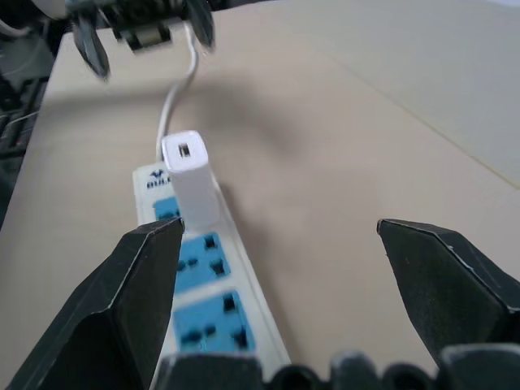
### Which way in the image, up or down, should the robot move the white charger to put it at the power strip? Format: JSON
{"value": "down"}

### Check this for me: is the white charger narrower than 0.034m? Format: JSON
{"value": true}

